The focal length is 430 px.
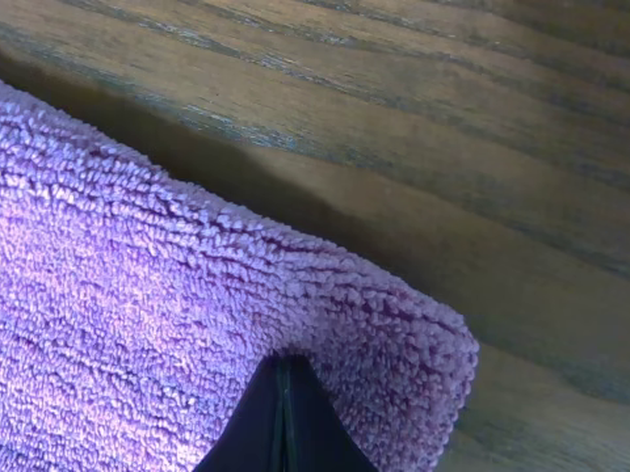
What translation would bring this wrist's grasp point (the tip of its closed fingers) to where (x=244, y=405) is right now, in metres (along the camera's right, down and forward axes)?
(-0.003, -0.006, -0.024)

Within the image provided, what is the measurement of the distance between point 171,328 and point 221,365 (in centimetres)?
1.4

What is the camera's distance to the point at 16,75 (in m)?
0.093

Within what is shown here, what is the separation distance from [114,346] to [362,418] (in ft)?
0.193

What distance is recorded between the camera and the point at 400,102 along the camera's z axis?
9.2 centimetres

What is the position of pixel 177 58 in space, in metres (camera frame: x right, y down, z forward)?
(-0.031, -0.040, 0.092)

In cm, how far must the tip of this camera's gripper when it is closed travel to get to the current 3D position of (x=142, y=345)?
3.3

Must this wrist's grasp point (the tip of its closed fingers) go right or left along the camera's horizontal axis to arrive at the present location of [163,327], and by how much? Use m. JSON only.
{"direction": "left", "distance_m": 0.026}

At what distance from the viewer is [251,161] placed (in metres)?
0.094

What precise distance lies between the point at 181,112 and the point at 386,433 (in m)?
0.084

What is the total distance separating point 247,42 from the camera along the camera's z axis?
92 millimetres

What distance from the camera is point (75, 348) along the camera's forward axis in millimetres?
97

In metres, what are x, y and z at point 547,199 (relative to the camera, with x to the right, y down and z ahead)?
(0.049, -0.008, 0.094)

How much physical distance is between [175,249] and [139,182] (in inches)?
0.64

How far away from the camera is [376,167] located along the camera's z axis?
9.4 cm

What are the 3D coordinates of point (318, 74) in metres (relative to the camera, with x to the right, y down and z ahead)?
(0.001, -0.035, 0.092)

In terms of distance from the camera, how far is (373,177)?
0.094m

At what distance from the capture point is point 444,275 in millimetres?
95

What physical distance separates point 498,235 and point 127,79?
8.9cm

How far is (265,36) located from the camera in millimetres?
91

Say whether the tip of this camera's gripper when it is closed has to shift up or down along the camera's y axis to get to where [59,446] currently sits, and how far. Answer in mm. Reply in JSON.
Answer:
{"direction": "down", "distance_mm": 18}
